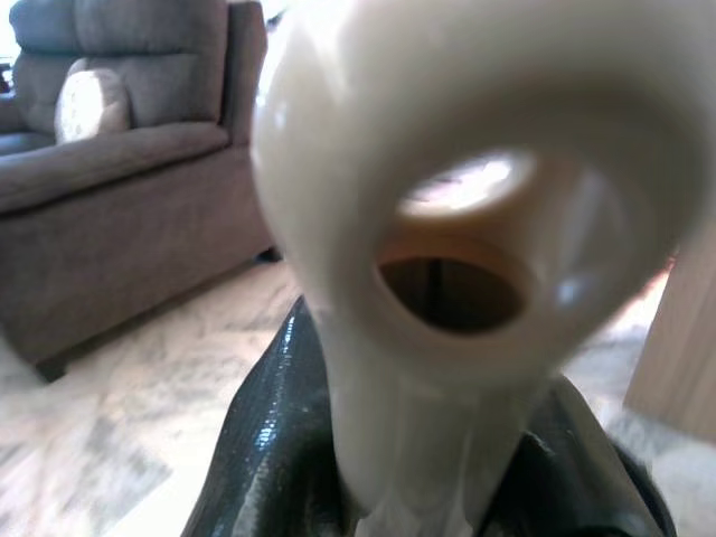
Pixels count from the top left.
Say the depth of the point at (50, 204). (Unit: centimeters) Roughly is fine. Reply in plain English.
It's about 85 cm away.

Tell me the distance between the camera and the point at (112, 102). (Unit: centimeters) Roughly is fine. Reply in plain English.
Looks like 108 cm.

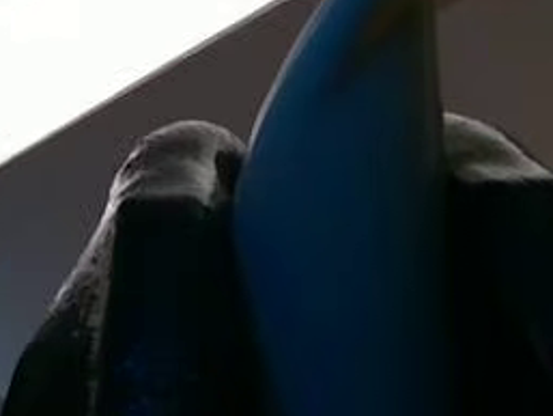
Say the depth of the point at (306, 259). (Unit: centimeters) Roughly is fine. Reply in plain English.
It's about 7 cm away.

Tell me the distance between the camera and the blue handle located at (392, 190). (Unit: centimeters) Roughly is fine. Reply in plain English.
Looks like 7 cm.

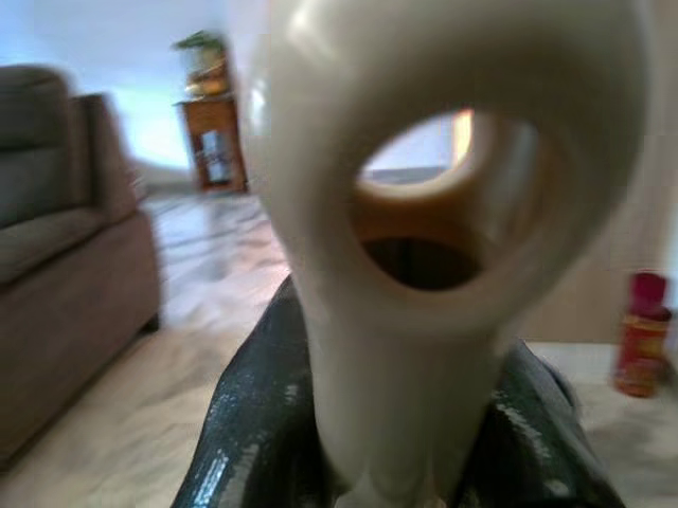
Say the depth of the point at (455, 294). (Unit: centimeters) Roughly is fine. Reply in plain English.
It's about 6 cm away.

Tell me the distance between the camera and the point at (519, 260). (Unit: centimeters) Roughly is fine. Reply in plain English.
Looks like 6 cm.

